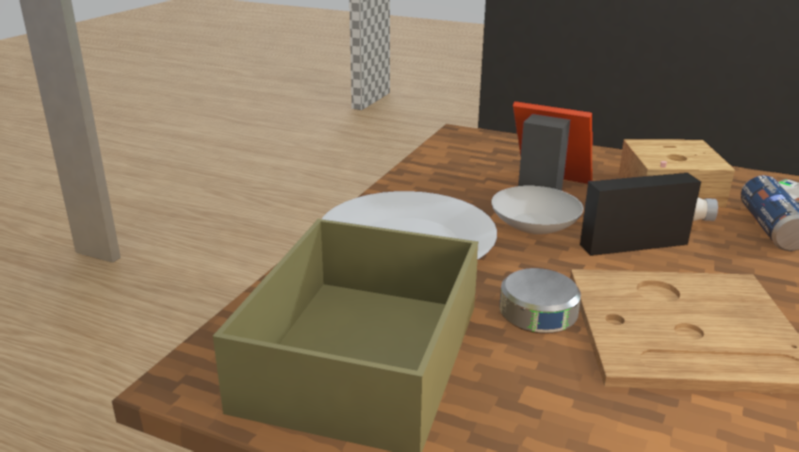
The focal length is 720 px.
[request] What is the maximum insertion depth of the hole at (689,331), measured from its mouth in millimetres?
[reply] 6
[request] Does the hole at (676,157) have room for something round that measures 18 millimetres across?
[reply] Yes.
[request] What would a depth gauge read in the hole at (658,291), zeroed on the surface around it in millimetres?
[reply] 8
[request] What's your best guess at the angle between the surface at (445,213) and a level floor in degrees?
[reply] 21
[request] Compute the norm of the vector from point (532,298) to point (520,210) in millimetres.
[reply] 273
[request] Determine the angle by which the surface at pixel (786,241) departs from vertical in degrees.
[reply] 0
